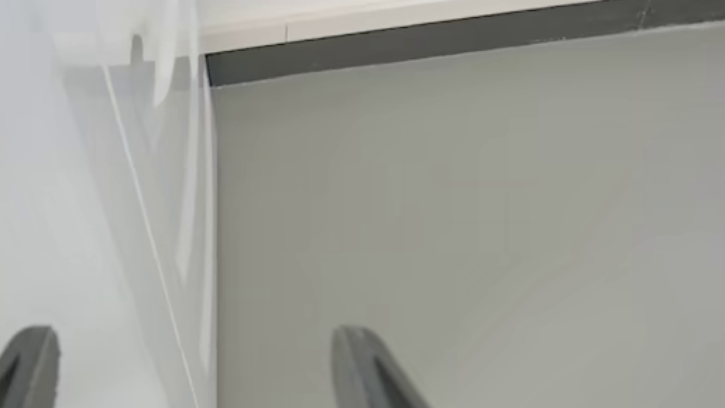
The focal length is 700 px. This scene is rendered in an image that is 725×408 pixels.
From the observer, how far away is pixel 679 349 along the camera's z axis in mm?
584

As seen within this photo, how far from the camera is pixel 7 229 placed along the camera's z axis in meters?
0.222

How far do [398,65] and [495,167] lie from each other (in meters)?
0.208

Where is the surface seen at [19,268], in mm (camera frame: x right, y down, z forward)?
(-124, 21, 235)

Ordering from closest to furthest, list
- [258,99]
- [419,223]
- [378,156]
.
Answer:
[419,223], [378,156], [258,99]

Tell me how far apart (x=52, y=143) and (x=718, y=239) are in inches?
23.93

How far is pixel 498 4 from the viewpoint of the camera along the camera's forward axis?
0.854m

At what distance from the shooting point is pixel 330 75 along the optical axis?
0.880 m

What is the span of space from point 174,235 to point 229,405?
8.07 inches

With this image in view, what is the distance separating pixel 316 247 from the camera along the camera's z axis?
2.185 feet

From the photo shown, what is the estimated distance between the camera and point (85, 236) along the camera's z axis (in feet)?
0.756

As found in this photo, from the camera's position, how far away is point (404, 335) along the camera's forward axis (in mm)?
591

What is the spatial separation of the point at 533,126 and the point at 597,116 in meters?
0.063

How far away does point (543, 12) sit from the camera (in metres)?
0.881

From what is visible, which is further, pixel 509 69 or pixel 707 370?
pixel 509 69

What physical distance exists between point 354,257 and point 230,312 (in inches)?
4.99

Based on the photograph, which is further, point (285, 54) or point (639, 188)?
point (285, 54)

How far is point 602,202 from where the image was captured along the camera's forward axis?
70.7cm

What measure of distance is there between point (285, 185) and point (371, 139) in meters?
0.112

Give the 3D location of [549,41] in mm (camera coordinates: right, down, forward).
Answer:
(203, -182, 909)

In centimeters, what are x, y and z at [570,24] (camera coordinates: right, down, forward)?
(22.2, -19.7, 89.8)

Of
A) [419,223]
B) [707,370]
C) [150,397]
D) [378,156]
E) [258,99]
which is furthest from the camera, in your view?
[258,99]

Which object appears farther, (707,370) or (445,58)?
(445,58)
